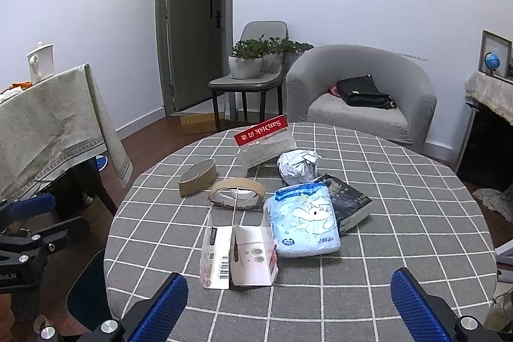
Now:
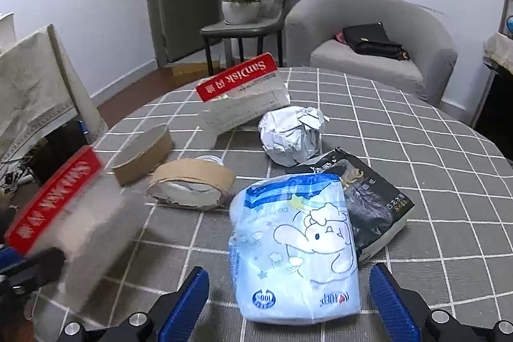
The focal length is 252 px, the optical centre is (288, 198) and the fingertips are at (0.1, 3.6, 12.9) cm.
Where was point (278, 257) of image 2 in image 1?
[294, 224]
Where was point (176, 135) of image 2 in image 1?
[218, 168]
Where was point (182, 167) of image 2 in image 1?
[233, 182]
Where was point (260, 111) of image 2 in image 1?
[278, 153]
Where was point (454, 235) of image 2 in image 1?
[406, 222]
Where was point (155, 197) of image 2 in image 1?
[212, 201]
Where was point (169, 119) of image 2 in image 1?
[209, 157]
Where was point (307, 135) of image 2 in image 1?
[308, 166]
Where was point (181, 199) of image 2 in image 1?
[231, 203]
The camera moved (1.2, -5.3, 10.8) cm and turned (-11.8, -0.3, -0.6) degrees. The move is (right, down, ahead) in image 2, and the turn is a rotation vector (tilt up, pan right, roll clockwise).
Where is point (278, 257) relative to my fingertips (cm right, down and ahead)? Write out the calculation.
Same point in image 1: (294, 224)
Lens distortion: small
Corrected for the turn = (294, 224) rotated by (11.8, 0.3, 0.6) degrees = (295, 172)
Disparity in y = 172 − 257 = -85 px
Pixels from centre = 172 − 198 = -26 px
Depth = (focal length × move down − pixels from centre × move ahead) / disparity = (252 × (-5.3) − (-26) × 10.8) / (-85) = (-1335.6 − (-280.8)) / (-85) = -1054.8 / (-85) = 12.4 cm
Right of the camera = (x − centre x) × depth / focal length = (278 − 288) × 12.4 / 252 = -0.5 cm
Down from the camera = (y − centre y) × depth / focal length = (257 − 198) × 12.4 / 252 = 2.9 cm
From the fingertips = (right, down, depth) − fingertips = (-0.5, 2.9, 12.4) − (0.1, 3.6, 12.9) = (-0.6, -0.7, -0.5) cm
Between the fingers? yes
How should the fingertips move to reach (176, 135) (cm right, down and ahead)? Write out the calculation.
Same point in image 1: (218, 168)
Lens distortion: too large to triangulate
Depth by eye ≈ 22.8 cm
Right of the camera ≈ -11.1 cm
Down from the camera ≈ -6.3 cm
From the fingertips = (right, down, depth) − fingertips = (-11.1, -6.3, 22.8) − (0.1, 3.6, 12.9) = (-11.2, -9.9, 9.9) cm
Between the fingers? no
